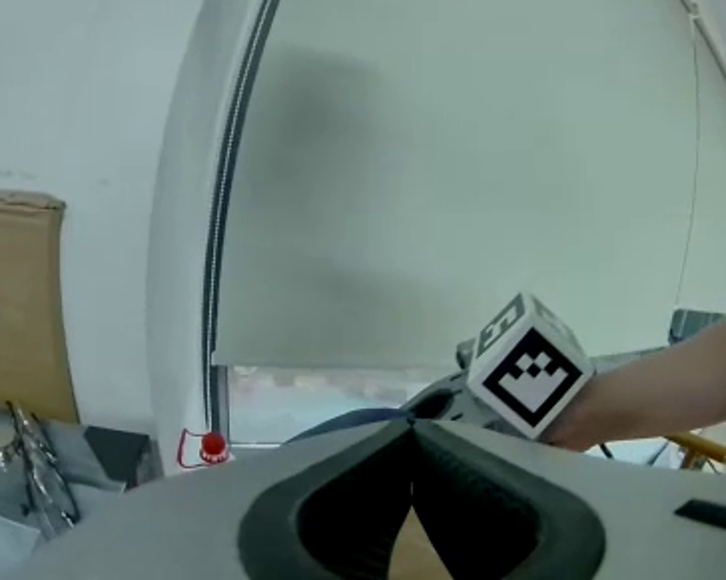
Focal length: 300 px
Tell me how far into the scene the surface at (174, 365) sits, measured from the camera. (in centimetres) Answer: Approximately 35.4 centimetres.
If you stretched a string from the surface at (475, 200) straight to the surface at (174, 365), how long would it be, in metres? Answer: Approximately 0.573 metres.
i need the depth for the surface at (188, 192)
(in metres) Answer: Approximately 0.340 metres.
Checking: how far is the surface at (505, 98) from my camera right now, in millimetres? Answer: Approximately 524 millimetres.
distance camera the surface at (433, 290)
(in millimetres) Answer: Approximately 571 millimetres.
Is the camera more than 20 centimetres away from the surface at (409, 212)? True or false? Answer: True.
